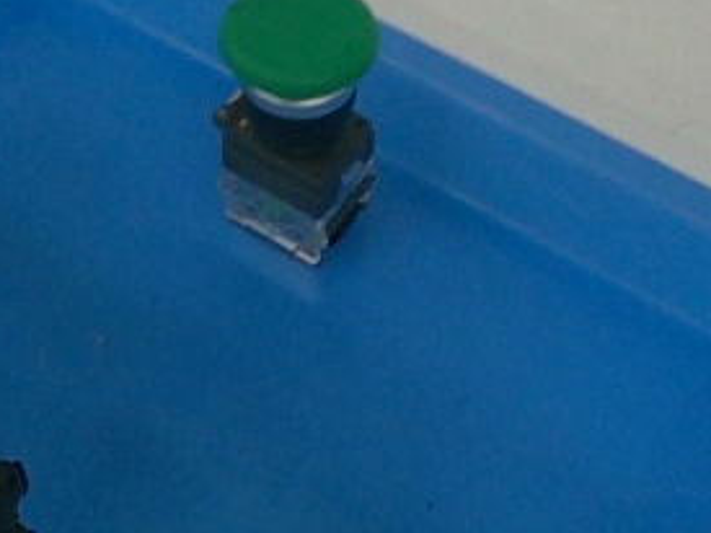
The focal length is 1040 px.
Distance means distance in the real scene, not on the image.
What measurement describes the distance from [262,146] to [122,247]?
0.06 metres

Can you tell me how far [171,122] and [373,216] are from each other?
7.0cm

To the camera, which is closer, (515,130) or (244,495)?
(244,495)

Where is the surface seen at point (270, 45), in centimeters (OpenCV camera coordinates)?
(-2.0, -5.0, 23.8)

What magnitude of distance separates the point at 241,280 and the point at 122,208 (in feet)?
0.14

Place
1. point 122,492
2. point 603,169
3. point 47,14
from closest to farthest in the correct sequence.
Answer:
point 122,492
point 603,169
point 47,14

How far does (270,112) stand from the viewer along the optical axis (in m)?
0.25

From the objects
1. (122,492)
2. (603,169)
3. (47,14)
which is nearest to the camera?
(122,492)

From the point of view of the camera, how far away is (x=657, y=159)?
12.71 inches

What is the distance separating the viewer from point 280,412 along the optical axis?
271mm

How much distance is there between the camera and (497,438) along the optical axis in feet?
0.89

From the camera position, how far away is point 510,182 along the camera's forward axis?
305 mm

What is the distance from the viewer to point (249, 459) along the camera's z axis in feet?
0.86

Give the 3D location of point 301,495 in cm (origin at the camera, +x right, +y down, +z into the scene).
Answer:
(-1.4, 5.8, 25.9)

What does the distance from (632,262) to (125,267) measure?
5.67 inches

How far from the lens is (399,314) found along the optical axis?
0.29 meters

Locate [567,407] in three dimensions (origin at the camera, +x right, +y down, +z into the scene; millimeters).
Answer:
(57, 38, 277)

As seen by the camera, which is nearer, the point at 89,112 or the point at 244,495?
the point at 244,495

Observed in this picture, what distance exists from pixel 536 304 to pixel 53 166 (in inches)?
5.80

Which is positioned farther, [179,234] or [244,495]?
[179,234]

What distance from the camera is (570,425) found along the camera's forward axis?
274 mm

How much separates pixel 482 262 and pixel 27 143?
0.462 feet

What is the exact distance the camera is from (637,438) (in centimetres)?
27.3
